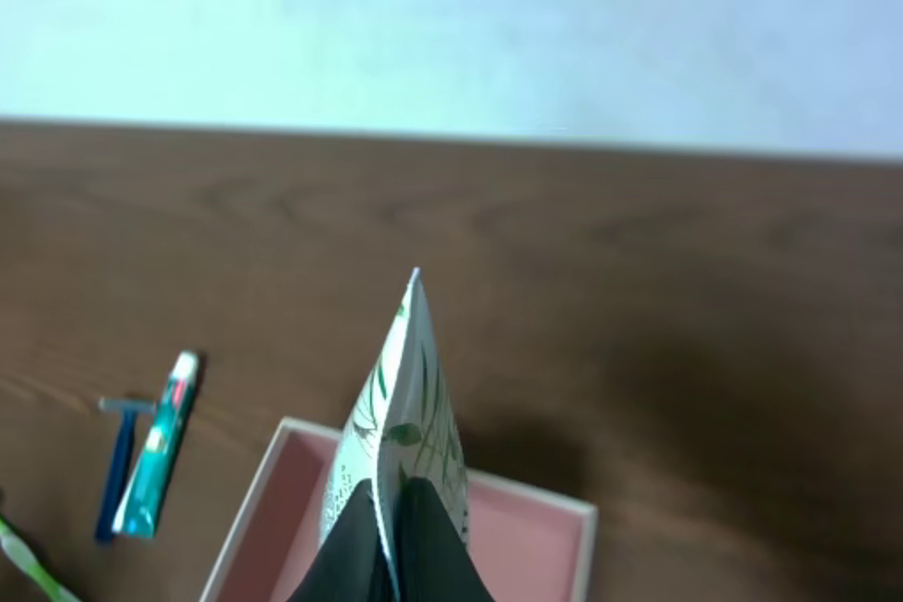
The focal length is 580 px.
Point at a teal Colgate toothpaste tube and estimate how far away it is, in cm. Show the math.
Location: (137, 514)
Opposite edges: (132, 535), (183, 352)
Span in pixels = √((183 − 132)² + (535 − 352)²) = 190 px
Actual span ≈ 14.6 cm
Distance = focal length × actual span / span in pixels = 580 × 14.6 / 190 = 44.6 cm
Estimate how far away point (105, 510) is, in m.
0.445
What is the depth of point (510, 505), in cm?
33.1
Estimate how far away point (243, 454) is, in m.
0.451
